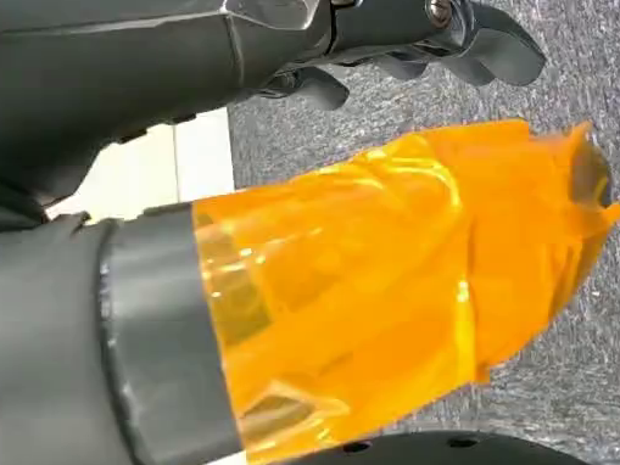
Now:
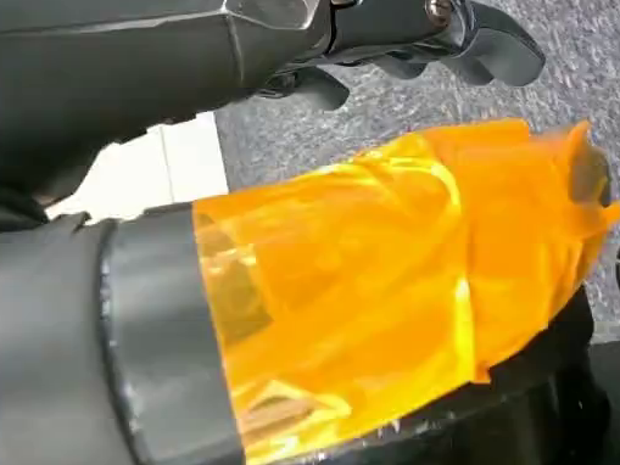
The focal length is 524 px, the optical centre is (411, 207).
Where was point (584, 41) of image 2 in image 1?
[615, 101]
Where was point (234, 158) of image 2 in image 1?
[243, 164]
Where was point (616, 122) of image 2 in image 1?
out of view
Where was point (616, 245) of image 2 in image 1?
out of view
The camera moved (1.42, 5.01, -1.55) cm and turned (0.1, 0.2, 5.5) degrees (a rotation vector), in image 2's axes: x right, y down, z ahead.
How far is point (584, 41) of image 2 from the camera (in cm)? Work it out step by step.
In image 1: (615, 101)
Lens distortion: small
Without the rotation = (615, 101) rotated by (-0.1, -0.2, -5.5) degrees = (602, 83)
Disparity in y = 83 − 41 = 42 px
Pixels from centre = 83 − 207 = -124 px
Depth = (focal length × move down − pixels from centre × move ahead) ÷ disparity = (524 × 5.01 − (-124) × (-1.55)) ÷ 42 = (2625.24 − 192.2) ÷ 42 = 2433.04 ÷ 42 = 57.9 cm
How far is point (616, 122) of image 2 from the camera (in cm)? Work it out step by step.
In image 1: out of view, so can't triangulate
Estimated depth ≈ 56.0 cm
